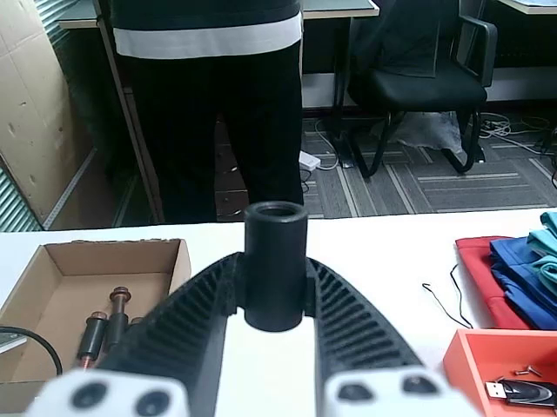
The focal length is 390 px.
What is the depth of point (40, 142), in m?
1.223
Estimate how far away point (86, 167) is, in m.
1.493
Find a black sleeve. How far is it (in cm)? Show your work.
Location: (275, 252)
Edge pixels: (271, 331), (277, 202)
Size in the image = √((277 - 271)² + (331 - 202)²) = 129 px
True size ≈ 4.7 cm
Distance = focal length × true size / size in the image = 390 × 4.7 / 129 = 14.2 cm
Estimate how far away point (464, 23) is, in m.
1.583
